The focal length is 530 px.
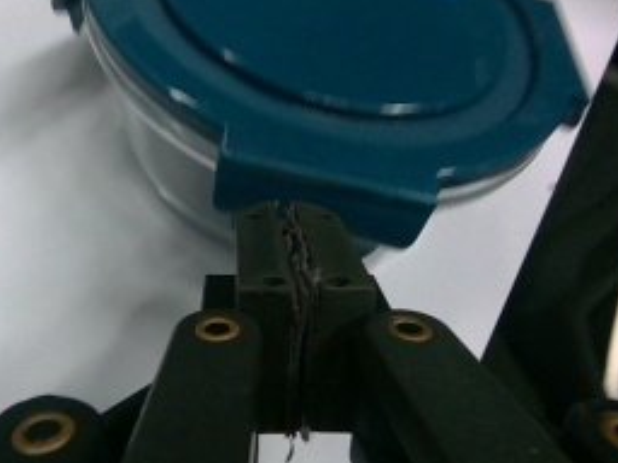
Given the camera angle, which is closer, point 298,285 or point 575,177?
point 298,285

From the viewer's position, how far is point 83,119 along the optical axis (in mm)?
189

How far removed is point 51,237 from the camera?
15.9 centimetres

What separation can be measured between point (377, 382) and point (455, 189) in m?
0.078

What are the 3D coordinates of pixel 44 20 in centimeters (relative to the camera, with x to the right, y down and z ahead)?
(-11.3, -9.1, 21.0)

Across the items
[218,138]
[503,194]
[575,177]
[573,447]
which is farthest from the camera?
[575,177]

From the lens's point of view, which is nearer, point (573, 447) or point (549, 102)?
point (573, 447)

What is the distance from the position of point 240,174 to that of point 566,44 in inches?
4.87

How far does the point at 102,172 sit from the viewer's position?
0.586 ft

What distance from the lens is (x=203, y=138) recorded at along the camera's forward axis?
0.395 ft

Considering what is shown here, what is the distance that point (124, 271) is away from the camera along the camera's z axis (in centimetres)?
16.1

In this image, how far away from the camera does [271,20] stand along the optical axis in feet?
0.465

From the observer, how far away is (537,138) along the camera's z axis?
147 millimetres

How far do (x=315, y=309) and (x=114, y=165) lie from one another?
0.130 metres

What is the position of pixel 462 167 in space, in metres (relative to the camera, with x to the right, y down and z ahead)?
(0.037, -0.016, 0.135)

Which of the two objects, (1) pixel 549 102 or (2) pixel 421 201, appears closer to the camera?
(2) pixel 421 201

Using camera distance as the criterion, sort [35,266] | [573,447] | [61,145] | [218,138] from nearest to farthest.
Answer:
1. [573,447]
2. [218,138]
3. [35,266]
4. [61,145]

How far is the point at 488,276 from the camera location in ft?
0.664

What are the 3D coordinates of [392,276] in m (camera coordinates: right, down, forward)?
(0.028, 0.016, 0.190)

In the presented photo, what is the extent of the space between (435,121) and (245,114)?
1.99 inches

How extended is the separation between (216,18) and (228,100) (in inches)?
1.07

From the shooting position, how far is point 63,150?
0.586 feet

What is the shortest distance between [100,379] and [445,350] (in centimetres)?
10.6
